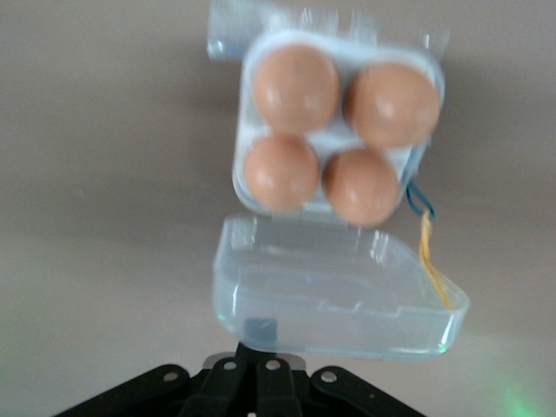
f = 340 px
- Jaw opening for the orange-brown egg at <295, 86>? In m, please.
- approx. 0.039 meters
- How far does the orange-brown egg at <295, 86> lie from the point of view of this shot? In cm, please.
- approx. 14.3 centimeters
